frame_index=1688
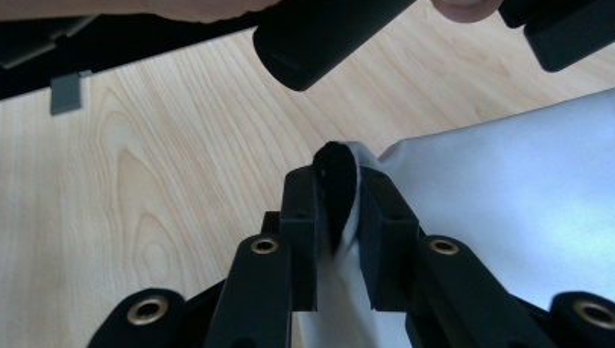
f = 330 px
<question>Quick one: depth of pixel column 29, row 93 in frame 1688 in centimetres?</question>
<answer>About 25.5cm.</answer>
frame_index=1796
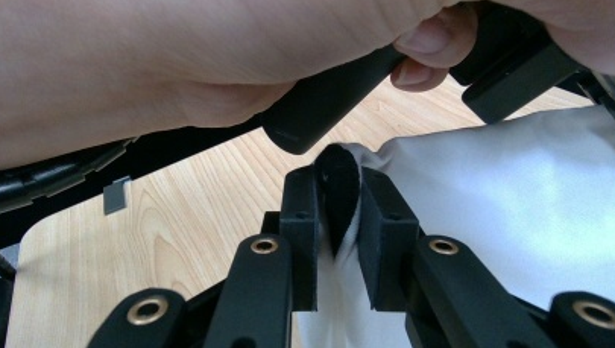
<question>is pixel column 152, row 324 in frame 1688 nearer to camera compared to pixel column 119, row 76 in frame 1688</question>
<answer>Yes.</answer>
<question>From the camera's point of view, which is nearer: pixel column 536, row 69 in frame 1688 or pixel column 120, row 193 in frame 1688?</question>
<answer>Pixel column 120, row 193 in frame 1688.</answer>
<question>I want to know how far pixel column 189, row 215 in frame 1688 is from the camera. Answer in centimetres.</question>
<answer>About 18.8cm.</answer>
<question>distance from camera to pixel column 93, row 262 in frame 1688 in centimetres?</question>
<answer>About 17.2cm.</answer>
